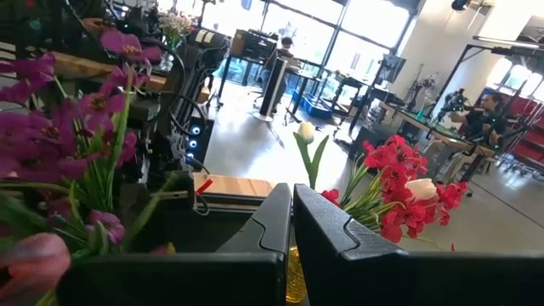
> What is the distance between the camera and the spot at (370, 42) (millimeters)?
Roughly 4848 mm.
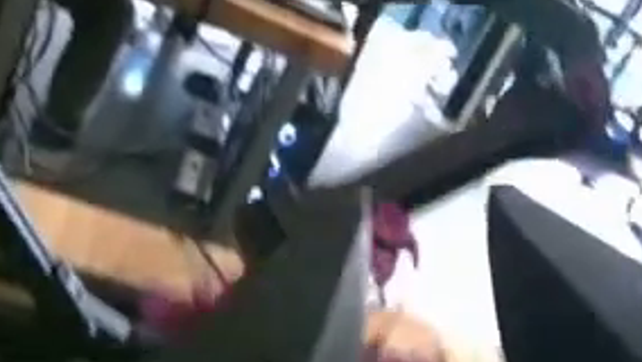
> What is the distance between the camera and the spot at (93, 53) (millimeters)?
Roughly 1883 mm.
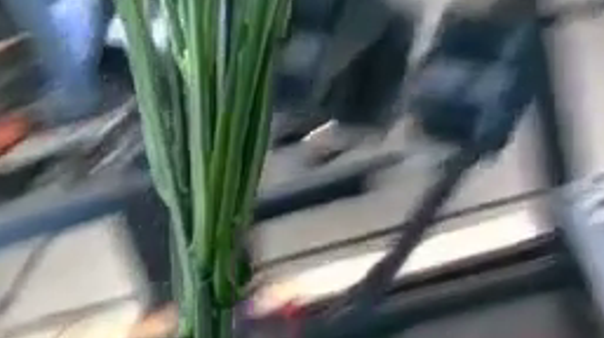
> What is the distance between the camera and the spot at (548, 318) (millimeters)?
Roughly 803 mm.
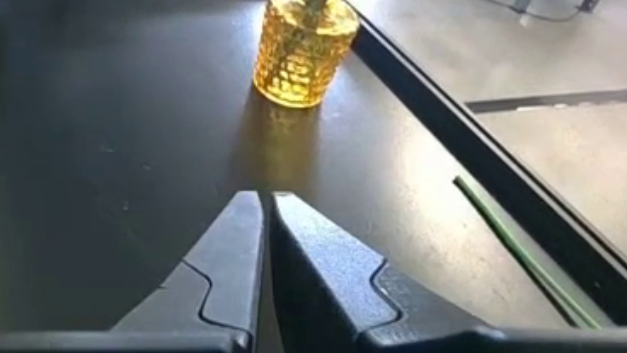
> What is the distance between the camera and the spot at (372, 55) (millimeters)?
Roughly 538 mm.
